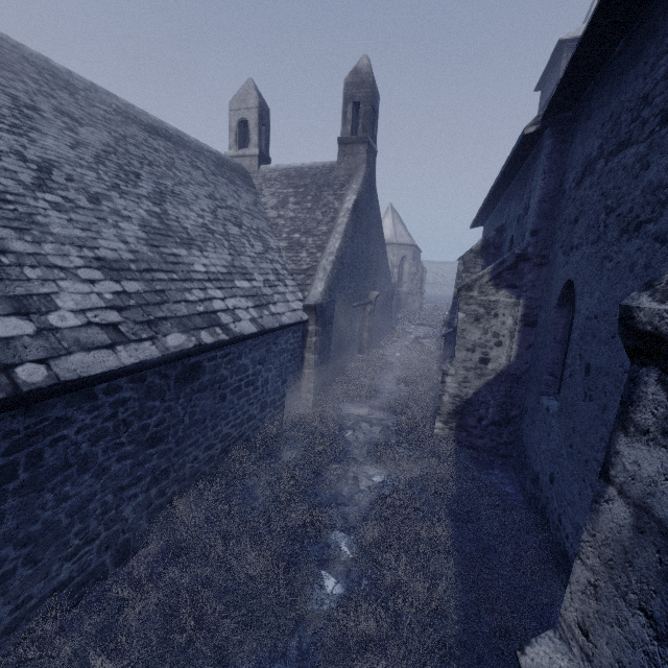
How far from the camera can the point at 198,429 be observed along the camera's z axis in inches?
229

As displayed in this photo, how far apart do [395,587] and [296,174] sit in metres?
15.3

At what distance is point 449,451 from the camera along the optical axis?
7453 mm

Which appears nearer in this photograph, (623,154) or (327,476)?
(623,154)

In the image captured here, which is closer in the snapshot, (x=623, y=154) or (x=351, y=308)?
(x=623, y=154)

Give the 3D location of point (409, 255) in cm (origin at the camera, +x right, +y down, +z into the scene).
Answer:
(838, -873, 3700)

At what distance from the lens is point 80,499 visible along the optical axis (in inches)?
156

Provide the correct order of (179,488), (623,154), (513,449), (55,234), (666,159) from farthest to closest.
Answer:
(513,449) → (179,488) → (55,234) → (623,154) → (666,159)

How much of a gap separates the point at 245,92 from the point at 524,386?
17699 millimetres

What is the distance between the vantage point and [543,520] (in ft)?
17.4

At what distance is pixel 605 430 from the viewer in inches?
146

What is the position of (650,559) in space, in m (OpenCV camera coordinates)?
(1.27, 0.91, 1.34)

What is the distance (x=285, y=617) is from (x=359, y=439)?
4.79m

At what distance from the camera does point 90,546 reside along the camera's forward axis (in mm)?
4129

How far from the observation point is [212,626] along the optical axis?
3629mm

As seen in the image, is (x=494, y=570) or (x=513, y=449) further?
(x=513, y=449)

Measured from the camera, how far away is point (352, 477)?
6820mm

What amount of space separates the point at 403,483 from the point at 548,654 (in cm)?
514

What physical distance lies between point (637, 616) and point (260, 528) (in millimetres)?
4525

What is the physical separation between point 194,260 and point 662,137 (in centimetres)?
720

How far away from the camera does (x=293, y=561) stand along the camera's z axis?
452 cm

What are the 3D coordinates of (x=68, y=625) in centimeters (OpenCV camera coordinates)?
(-285, 313, 358)

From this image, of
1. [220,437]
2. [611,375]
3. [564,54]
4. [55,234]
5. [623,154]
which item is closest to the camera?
[611,375]
